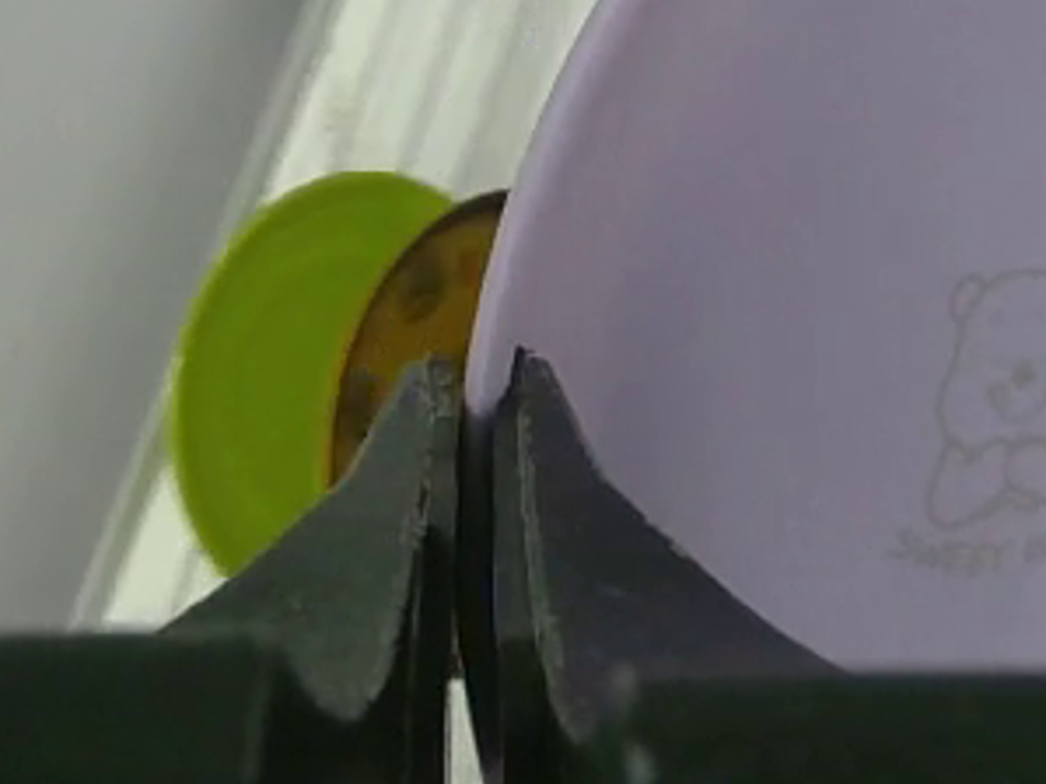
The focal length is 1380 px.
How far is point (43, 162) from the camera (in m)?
0.583
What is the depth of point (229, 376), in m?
0.422
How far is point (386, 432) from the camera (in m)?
0.118
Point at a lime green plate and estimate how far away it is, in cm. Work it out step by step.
Position in the image: (295, 274)
Opposite edges: (197, 537), (358, 171)
Span in the image = √((358 − 197)² + (537 − 171)²) = 400 px
Physical span ≈ 12.4 cm
Depth = focal length × physical span ÷ span in the image = 1380 × 12.4 ÷ 400 = 42.8 cm
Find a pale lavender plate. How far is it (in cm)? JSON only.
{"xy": [1026, 246], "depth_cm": 19.2}
